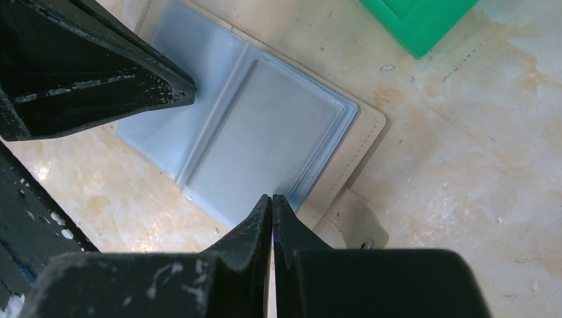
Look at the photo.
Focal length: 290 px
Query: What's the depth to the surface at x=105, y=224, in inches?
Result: 8.4 inches
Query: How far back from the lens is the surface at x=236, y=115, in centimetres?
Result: 16.6 centimetres
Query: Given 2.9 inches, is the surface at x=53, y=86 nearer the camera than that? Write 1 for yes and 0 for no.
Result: 0
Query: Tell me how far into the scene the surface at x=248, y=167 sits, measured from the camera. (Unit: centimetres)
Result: 16.5 centimetres
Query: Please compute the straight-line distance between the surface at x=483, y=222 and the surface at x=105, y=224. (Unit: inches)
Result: 9.5 inches
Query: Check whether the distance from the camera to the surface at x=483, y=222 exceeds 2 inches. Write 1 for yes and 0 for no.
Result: 1
